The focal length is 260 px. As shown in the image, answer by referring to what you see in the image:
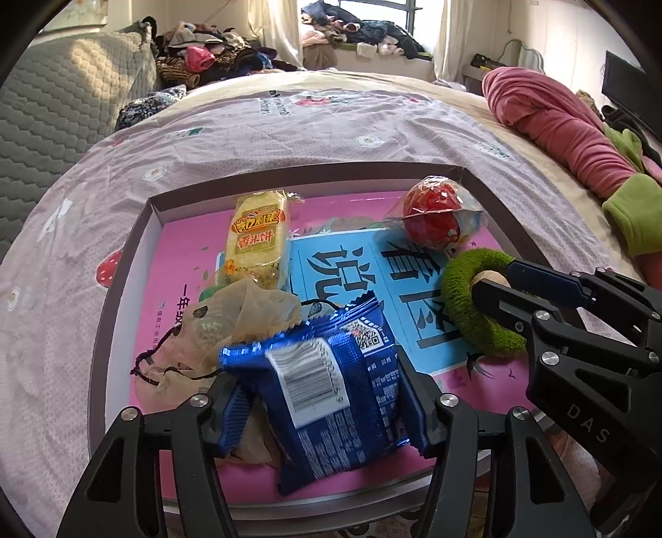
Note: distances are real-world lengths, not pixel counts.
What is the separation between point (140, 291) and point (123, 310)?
2.4cm

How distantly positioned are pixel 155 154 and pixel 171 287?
0.276 m

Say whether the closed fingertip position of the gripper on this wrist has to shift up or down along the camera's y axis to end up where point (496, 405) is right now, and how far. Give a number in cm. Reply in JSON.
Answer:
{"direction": "down", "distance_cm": 3.5}

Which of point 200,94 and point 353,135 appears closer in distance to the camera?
point 353,135

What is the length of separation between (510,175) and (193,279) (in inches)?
15.47

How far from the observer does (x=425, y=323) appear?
0.478ft

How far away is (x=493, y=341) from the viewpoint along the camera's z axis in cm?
12.1

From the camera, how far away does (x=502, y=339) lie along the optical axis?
0.120 meters

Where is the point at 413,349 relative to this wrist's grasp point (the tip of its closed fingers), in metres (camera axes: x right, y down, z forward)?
(0.049, 0.002, 0.005)

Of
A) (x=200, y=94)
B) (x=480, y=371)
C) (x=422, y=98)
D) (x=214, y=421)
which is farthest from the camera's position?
(x=200, y=94)

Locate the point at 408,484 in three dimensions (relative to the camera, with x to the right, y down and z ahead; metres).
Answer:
(0.038, 0.094, 0.088)

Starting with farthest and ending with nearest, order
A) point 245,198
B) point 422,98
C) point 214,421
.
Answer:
point 422,98 → point 245,198 → point 214,421

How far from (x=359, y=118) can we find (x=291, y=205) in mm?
259

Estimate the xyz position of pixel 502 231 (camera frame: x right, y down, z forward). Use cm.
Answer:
(15.5, -4.6, 18.4)

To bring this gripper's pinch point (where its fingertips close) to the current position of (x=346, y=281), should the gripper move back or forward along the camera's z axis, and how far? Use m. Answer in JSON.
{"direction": "forward", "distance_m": 0.032}

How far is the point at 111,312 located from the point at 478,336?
222mm

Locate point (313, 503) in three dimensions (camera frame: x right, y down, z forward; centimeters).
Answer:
(-0.6, 10.2, 8.5)

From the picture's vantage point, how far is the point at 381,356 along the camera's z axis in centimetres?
9.5

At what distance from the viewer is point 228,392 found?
0.261 feet

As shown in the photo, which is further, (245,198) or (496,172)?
(496,172)

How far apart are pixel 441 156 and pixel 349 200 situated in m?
0.170

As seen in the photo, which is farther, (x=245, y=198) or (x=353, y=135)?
(x=353, y=135)

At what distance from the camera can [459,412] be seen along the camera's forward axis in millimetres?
66

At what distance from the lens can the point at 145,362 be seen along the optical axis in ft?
0.350

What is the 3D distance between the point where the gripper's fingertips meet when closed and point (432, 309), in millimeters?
73

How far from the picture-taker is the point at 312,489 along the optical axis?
0.091 m

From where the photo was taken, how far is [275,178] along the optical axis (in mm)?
199
